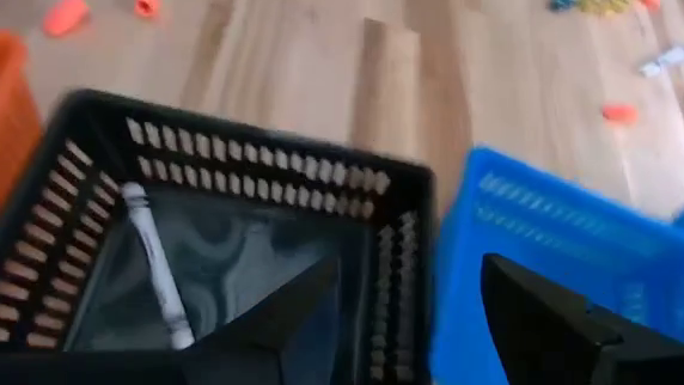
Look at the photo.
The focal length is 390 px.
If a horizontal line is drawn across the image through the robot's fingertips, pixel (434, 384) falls below it.
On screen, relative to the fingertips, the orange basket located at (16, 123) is higher.
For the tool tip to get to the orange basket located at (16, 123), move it 15.2 centimeters left, 3.2 centimeters up and 5.4 centimeters forward.
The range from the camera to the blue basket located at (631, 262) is 23.5 centimeters.
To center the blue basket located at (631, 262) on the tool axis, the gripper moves 14.3 centimeters right and 6.1 centimeters down.
